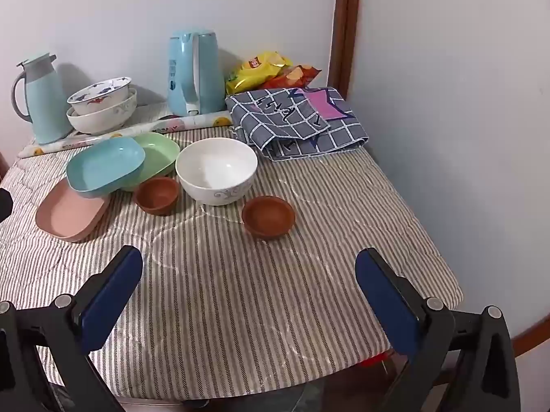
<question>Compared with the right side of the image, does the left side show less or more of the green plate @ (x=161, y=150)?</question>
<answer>more</answer>
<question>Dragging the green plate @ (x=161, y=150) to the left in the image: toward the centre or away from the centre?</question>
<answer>away from the centre</answer>
